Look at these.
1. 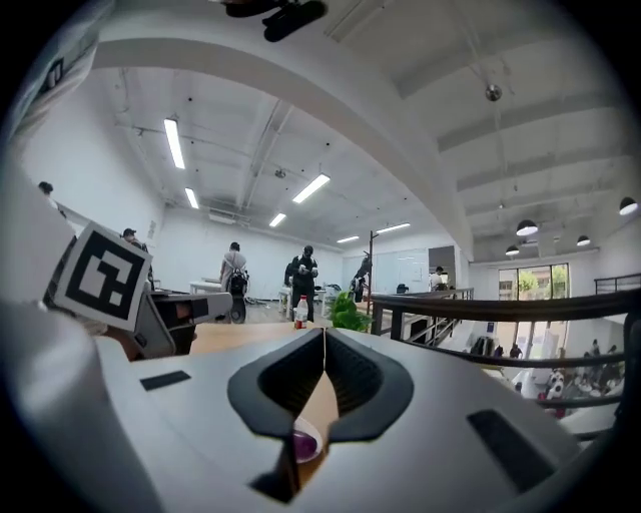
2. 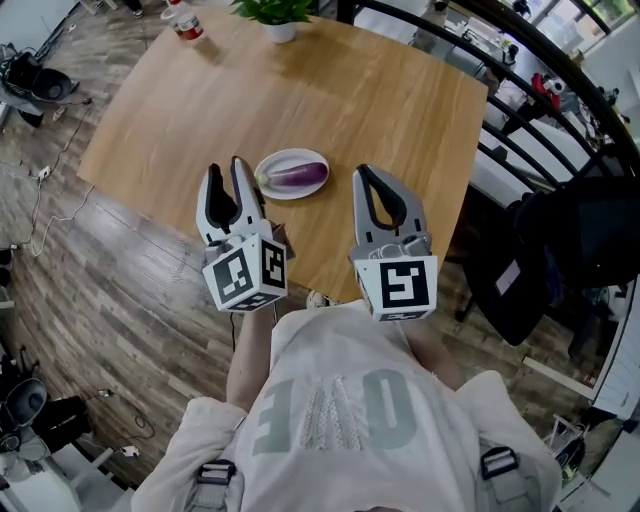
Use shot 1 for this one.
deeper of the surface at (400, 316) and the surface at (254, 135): surface at (254, 135)
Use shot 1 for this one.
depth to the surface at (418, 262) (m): 4.70
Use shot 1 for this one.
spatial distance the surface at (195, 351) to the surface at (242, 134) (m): 3.33
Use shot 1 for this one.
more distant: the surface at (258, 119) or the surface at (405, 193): surface at (405, 193)
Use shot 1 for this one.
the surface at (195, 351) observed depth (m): 0.41
